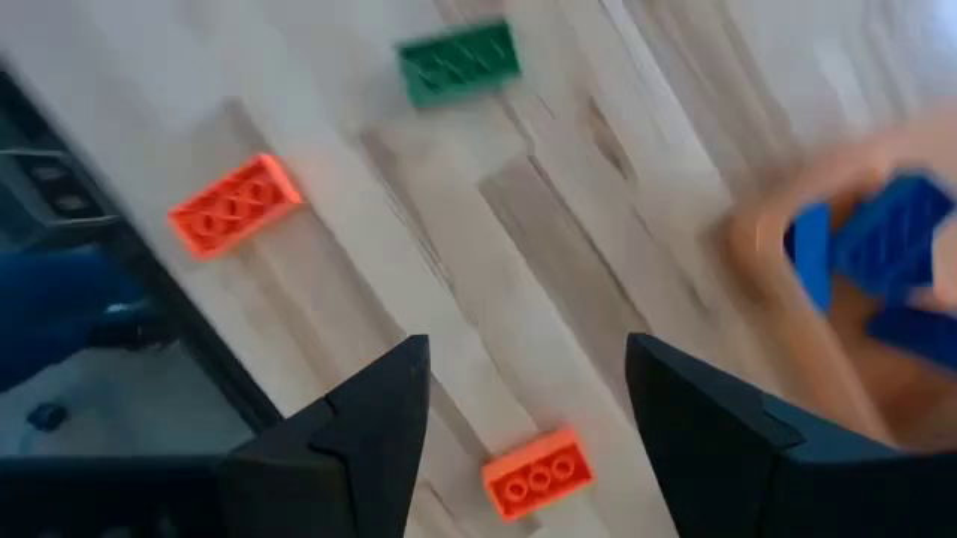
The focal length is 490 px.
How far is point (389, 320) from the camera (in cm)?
30.0
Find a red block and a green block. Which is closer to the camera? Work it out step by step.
Red block: pixel (537, 474), depth ≈ 30.7 cm
Green block: pixel (459, 65), depth ≈ 26.4 cm
Comparison: 26.4 < 30.7
Closer: green block
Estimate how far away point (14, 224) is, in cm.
22.9
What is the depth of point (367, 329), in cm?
30.0
